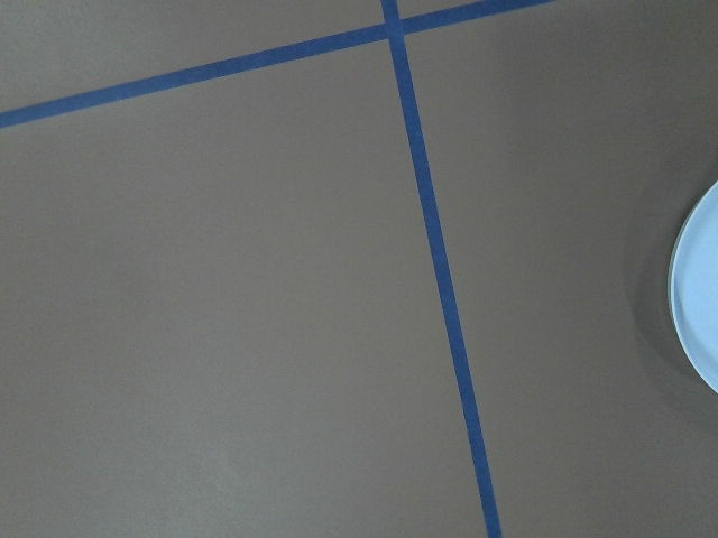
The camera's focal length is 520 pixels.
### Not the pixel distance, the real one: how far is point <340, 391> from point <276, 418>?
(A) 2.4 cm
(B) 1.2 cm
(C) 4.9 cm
C

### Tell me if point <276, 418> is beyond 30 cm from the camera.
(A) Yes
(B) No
A

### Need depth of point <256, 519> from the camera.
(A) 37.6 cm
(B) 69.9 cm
A

